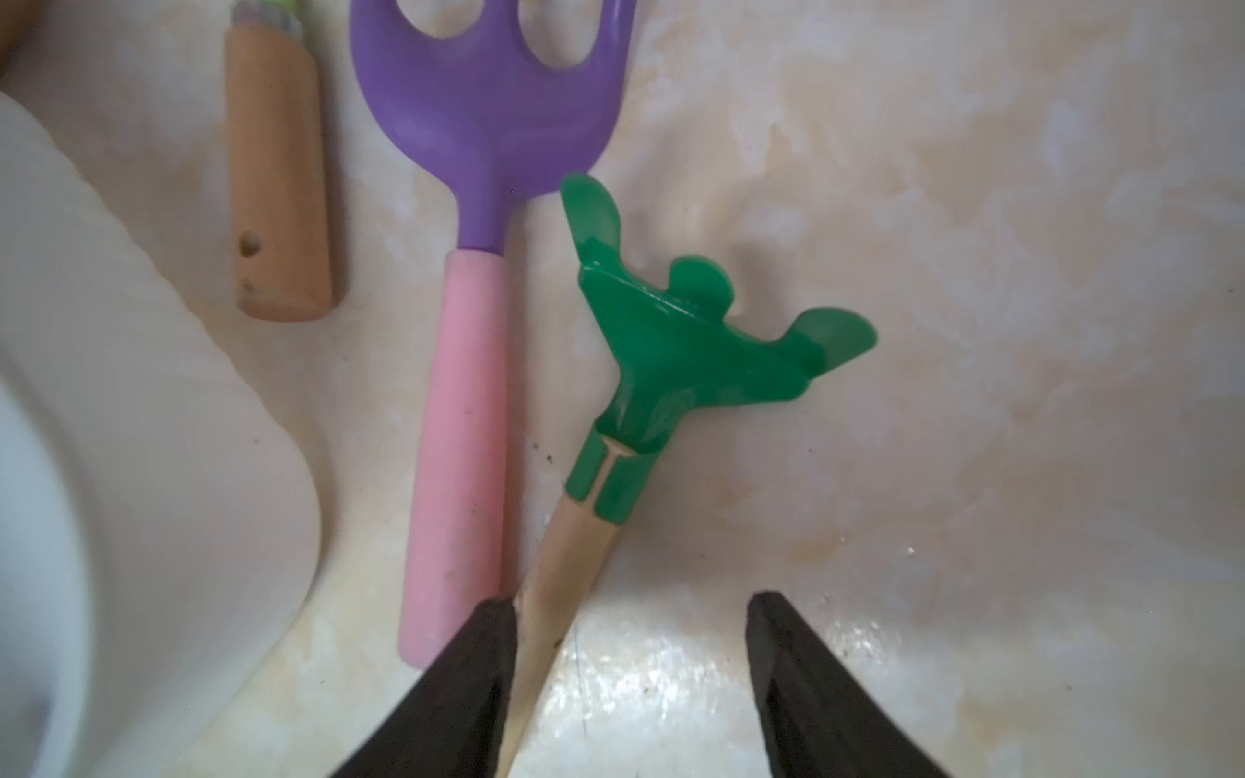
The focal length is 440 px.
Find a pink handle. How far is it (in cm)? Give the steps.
Position in the image: (460, 468)
Edges: (418, 455), (505, 465)
Size in pixels = sqrt((505 - 418)^2 + (465 - 455)^2) = 88 px
Actual size: about 2.4 cm
Distance from the camera = focal length * actual size / size in pixels = 440 * 2.4 / 88 = 12.0 cm
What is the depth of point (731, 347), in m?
0.103
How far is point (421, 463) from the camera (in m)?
0.121
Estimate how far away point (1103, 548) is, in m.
0.110
